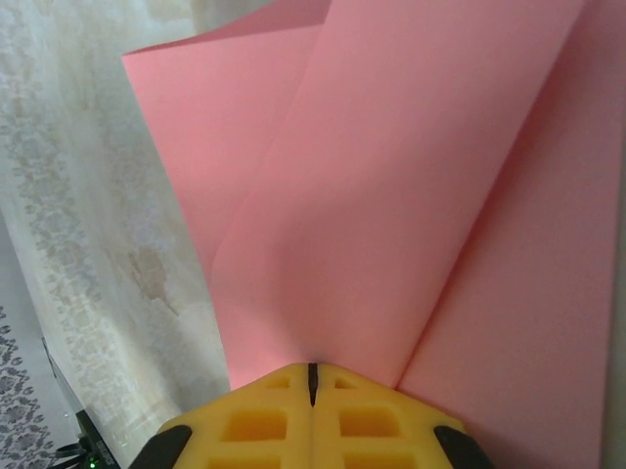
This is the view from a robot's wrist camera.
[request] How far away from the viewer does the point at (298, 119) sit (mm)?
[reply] 74 mm
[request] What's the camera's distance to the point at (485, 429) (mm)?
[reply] 63 mm
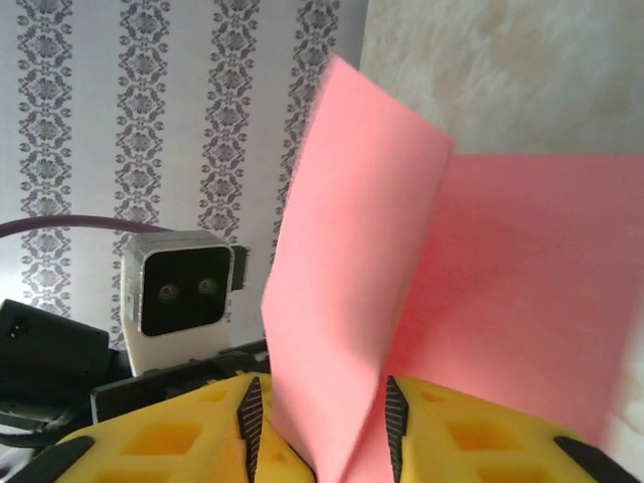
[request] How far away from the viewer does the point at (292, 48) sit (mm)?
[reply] 657 mm
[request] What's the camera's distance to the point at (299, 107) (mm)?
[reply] 680 mm
